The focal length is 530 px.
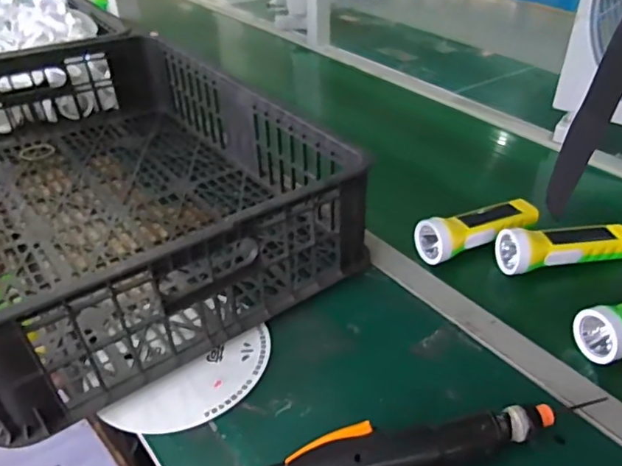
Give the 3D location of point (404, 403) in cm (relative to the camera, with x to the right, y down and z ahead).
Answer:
(8.6, 15.4, 46.5)

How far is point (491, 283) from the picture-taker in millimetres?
640

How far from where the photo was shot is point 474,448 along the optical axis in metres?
0.395

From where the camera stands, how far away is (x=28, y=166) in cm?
85.3

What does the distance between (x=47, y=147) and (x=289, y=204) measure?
573 millimetres

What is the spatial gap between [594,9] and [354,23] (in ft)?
2.727

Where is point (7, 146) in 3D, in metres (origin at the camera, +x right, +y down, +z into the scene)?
(-0.474, -0.137, 0.913)

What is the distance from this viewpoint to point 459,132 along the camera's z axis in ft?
4.533

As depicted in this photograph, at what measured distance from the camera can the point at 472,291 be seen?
25.51 inches

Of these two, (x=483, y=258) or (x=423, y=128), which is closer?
(x=483, y=258)

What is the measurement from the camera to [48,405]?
46.5cm

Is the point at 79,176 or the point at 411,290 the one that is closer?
the point at 411,290

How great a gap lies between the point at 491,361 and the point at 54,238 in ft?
1.782

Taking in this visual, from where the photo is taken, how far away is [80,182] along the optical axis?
811 mm

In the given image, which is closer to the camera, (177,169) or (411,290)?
(411,290)

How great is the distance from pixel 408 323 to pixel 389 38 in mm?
989

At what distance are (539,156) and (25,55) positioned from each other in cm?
89.6

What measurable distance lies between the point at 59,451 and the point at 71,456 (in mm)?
19

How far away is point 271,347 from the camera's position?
0.528 m

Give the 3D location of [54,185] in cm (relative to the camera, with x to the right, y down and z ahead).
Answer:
(-35.8, -6.5, 80.5)

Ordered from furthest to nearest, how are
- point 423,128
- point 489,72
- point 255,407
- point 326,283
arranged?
point 423,128 > point 489,72 > point 326,283 > point 255,407

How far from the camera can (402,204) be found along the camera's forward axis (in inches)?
60.69

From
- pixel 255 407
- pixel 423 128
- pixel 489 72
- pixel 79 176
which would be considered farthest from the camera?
pixel 423 128
